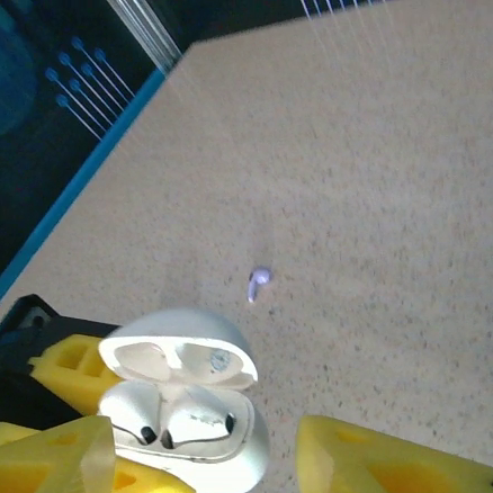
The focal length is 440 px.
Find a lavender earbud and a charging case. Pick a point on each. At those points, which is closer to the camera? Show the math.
Lavender earbud: at (258, 281), depth ~ 39.6 cm
Charging case: at (224, 455), depth ~ 10.2 cm
Compare the depths: 10.2 < 39.6
Closer to the camera: charging case
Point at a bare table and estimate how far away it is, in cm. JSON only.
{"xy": [399, 168], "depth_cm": 38.2}
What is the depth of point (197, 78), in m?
0.714
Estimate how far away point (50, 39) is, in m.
0.723
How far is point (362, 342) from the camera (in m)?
0.316
